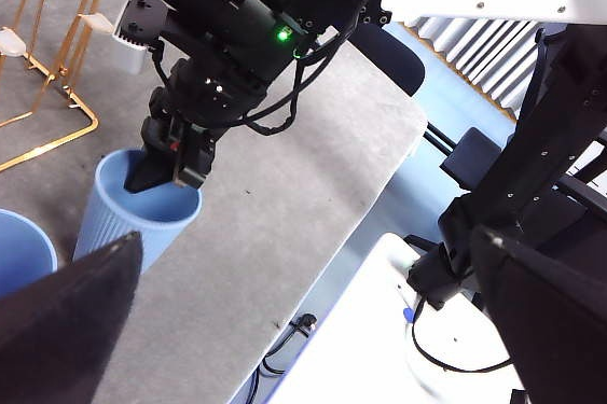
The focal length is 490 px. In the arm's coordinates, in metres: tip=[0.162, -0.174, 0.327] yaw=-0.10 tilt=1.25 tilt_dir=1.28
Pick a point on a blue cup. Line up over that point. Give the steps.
Blue cup: pixel (156, 204)
Spot straight below the gripper: below the image
Offset right in the image: about -0.013 m
Offset up in the image: about 0.191 m
Image right, in the arm's axes = (cos(yaw), sin(yaw)) = (cos(-0.10), sin(-0.10)) = (0.995, -0.100)
Image up, in the arm's axes = (-sin(yaw), cos(yaw)) = (0.100, 0.995)
Move = offset right * image right + offset up * image up = -0.013 * (0.995, -0.100) + 0.191 * (0.100, 0.995) = (0.006, 0.191) m
Goal = tip + move = (0.162, -0.174) + (0.006, 0.191) = (0.168, 0.017) m
Distance to move = sqrt(0.006^2 + 0.191^2) = 0.191 m
Lined up to begin with (within 0.02 m)? 0.191 >= 0.02, so no
